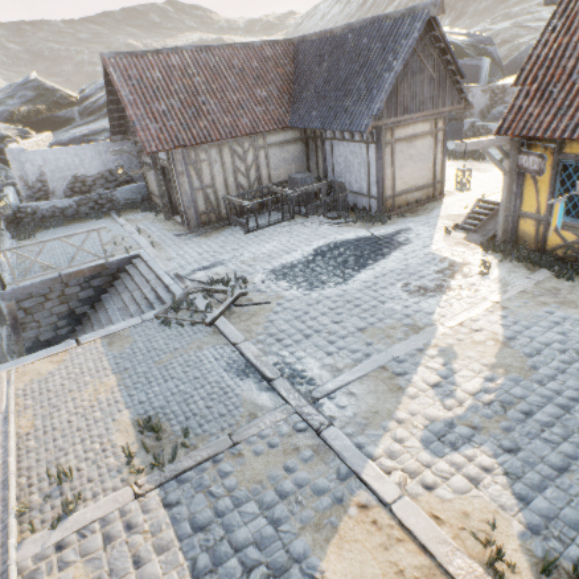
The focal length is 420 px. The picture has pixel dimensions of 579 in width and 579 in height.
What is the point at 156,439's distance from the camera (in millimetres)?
6479

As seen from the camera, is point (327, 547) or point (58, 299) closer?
point (327, 547)

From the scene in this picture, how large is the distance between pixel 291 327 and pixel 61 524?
16.4 feet

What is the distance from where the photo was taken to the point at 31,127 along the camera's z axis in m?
29.3

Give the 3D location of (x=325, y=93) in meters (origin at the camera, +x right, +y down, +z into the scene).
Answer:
(1.27, -6.88, 14.53)

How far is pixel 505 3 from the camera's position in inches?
2865

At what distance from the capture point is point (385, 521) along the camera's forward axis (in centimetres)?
496

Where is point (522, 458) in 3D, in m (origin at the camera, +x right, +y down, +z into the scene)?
(2.99, 2.15, 5.48)

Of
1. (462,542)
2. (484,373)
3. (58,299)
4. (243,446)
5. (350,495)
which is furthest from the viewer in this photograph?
(58,299)

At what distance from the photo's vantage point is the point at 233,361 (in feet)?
26.5

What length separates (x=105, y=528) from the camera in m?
5.30

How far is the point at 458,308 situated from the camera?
875 cm

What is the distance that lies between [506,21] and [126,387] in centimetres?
6941

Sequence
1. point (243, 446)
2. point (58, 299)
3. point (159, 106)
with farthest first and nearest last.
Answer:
point (159, 106)
point (58, 299)
point (243, 446)

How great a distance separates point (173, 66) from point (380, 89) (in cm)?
771

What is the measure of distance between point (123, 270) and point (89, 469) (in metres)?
8.79

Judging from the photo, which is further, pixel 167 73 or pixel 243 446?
pixel 167 73

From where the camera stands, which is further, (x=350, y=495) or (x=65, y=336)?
(x=65, y=336)

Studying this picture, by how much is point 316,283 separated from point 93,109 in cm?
2771

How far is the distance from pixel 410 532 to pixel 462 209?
11680mm

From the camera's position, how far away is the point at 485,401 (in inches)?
252

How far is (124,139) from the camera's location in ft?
59.3

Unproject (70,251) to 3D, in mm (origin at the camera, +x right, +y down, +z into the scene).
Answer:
(-7629, -1351, 14770)
